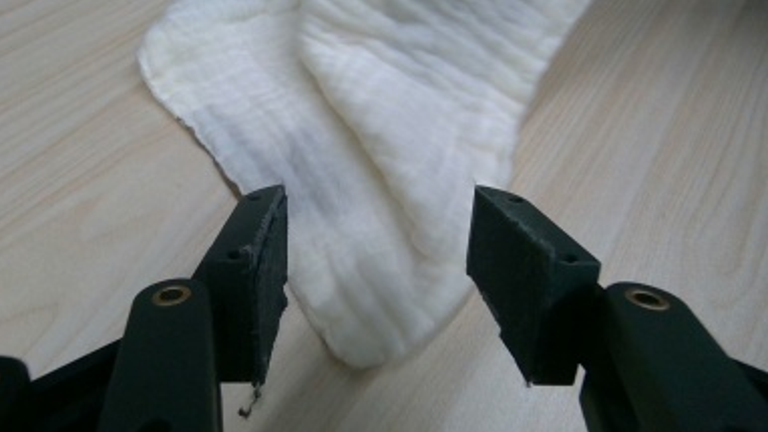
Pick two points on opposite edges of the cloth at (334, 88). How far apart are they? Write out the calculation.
True size ≈ 16.8 cm
Endpoints: (168, 10), (510, 170)
Size in the image = sqrt((510 - 168)^2 + (170 - 10)^2) = 378 px
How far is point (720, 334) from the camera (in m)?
0.142
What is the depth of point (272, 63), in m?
0.190
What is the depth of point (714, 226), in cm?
16.2
